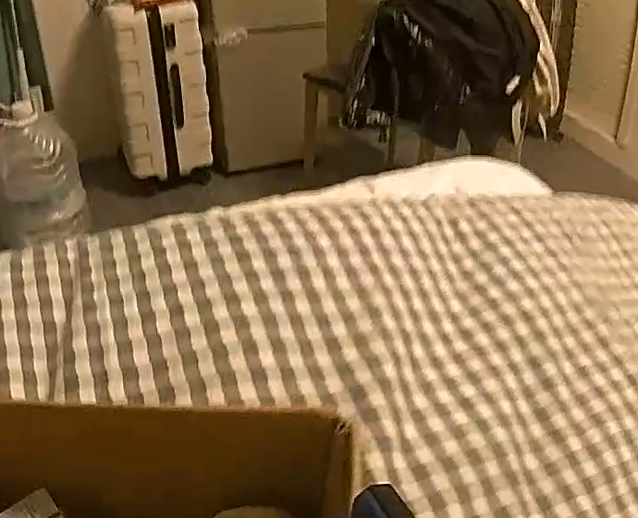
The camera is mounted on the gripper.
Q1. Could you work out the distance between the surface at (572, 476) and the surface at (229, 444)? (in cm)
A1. 23 centimetres.

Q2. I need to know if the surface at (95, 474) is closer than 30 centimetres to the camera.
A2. Yep.

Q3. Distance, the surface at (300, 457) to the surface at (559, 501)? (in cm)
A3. 18 centimetres.

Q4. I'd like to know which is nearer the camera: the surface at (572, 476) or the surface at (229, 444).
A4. The surface at (229, 444).

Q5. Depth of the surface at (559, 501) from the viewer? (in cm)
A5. 30 centimetres.

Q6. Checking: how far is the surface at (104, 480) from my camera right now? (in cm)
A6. 24 centimetres.

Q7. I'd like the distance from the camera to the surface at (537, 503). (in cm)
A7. 30 centimetres.

